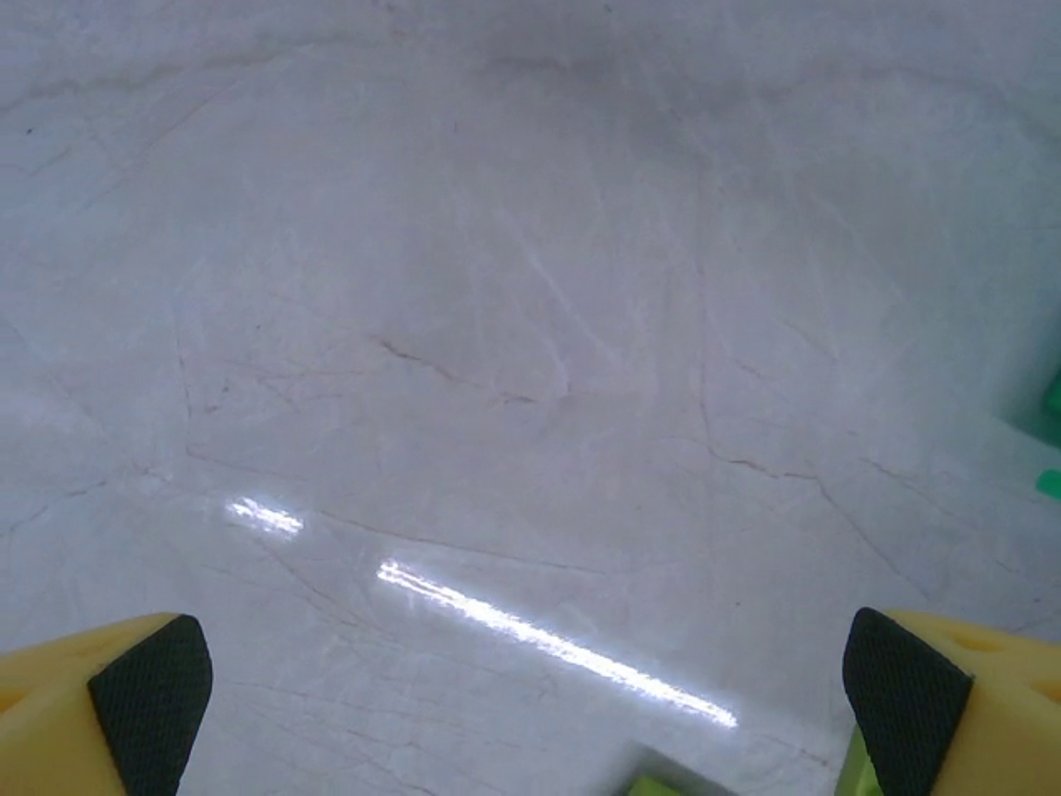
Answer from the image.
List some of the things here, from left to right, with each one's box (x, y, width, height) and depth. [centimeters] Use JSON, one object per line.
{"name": "green plastic object", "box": [1036, 469, 25, 30], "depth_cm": 19.9}
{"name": "green block", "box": [1044, 376, 17, 40], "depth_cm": 19.7}

